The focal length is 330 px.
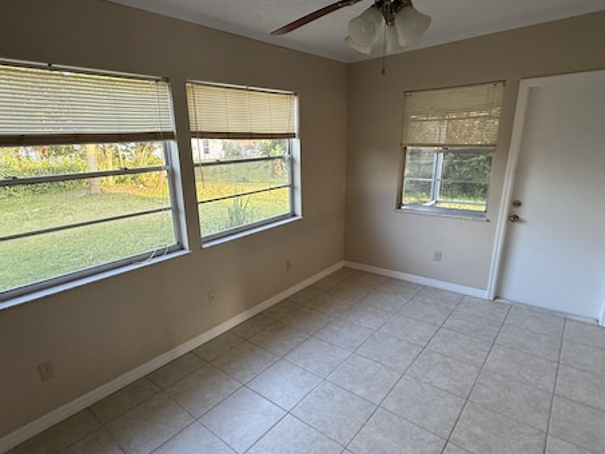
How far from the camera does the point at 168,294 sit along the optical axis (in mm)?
2326

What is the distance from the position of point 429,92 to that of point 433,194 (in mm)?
997

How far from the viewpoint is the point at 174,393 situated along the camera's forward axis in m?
2.06

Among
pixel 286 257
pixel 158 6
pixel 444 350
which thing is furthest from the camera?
pixel 286 257

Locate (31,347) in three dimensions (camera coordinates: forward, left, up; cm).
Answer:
(167, 151, -67)

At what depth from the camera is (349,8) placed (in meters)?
2.30

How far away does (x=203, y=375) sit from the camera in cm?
223

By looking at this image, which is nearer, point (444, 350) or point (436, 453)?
point (436, 453)

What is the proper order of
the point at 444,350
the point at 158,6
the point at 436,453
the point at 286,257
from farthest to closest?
1. the point at 286,257
2. the point at 444,350
3. the point at 158,6
4. the point at 436,453

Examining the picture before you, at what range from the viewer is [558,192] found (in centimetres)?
296

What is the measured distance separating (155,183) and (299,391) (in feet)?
5.66

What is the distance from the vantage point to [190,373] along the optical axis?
2256 millimetres

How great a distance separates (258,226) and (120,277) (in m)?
1.36

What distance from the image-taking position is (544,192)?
119 inches

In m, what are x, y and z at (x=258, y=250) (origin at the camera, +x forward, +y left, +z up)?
(3.04, 0.43, -0.23)

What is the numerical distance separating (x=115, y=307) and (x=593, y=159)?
369 cm

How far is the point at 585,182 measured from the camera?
9.35 feet

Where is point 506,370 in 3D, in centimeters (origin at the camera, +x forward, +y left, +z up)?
(237, -140, -100)

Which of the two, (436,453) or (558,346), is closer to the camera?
(436,453)

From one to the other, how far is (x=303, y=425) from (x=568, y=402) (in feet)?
5.28

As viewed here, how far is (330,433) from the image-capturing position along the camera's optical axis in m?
1.81

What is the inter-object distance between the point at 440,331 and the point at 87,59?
3132 mm

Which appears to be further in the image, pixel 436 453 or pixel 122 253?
pixel 122 253
